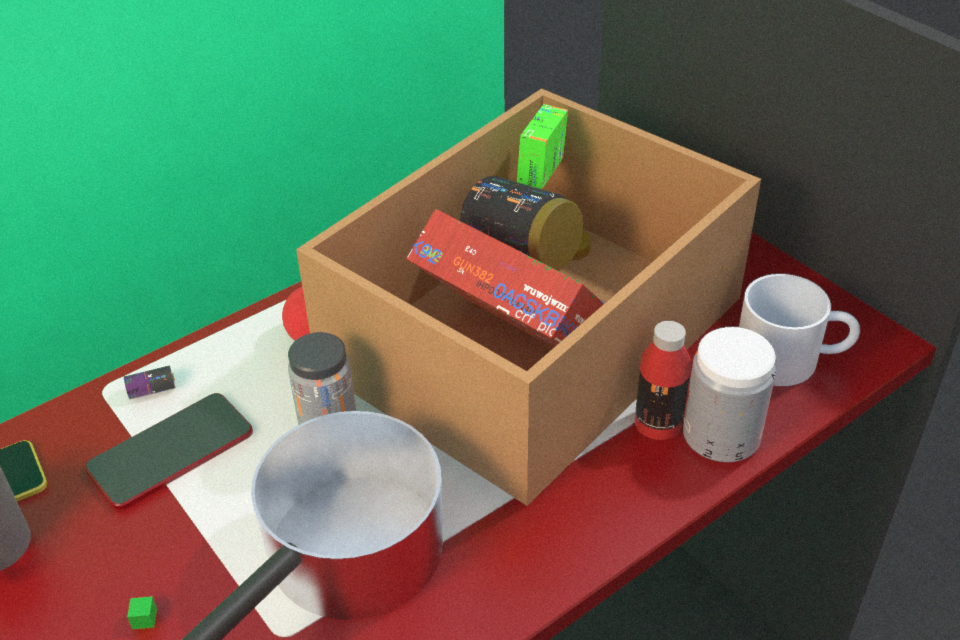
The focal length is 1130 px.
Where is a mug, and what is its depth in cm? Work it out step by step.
Position in the image: (793, 310)
Endpoints: (760, 278), (818, 356)
Apparent size = sqrt((818 - 760)**2 + (356 - 278)**2) = 97 px
True size ~ 10.5 cm
Distance = focal length * true size / apparent size = 1130 * 10.5 / 97 = 122.3 cm
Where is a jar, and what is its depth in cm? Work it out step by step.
Position in the image: (525, 219)
Endpoints: (472, 188), (579, 243)
Apparent size = sqrt((579 - 472)**2 + (243 - 188)**2) = 120 px
True size ~ 13.4 cm
Distance = focal length * true size / apparent size = 1130 * 13.4 / 120 = 126.2 cm
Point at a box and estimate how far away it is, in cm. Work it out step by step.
Position in the image: (503, 279)
Endpoints: (488, 311), (521, 252)
Apparent size = sqrt((521 - 488)**2 + (311 - 252)**2) = 68 px
True size ~ 7.1 cm
Distance = focal length * true size / apparent size = 1130 * 7.1 / 68 = 118.0 cm
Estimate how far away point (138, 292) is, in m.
1.537
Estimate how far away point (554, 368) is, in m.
1.021
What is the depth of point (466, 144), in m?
1.277
